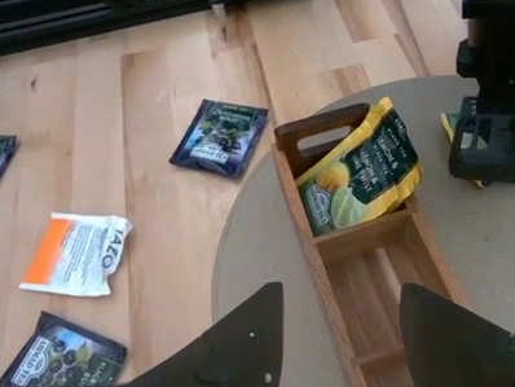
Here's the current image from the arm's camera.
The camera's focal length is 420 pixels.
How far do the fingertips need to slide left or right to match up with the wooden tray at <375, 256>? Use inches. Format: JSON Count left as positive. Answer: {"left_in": -1.5}
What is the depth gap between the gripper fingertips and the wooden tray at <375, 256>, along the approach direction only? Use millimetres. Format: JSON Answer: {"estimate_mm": 178}
